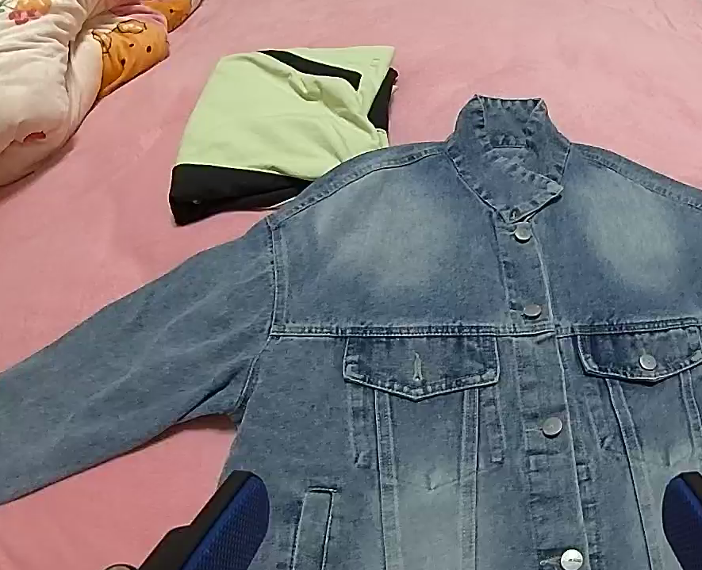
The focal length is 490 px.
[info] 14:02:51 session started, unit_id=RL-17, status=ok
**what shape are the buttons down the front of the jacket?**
the buttons are round.

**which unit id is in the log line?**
the unit id is RL-17.

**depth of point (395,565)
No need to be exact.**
approx. 28 cm

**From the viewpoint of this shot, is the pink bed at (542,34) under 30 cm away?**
nope

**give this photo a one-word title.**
denim

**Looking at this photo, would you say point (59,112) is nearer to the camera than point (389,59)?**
nope

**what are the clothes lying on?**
they're lying on a soft pink bed cover.

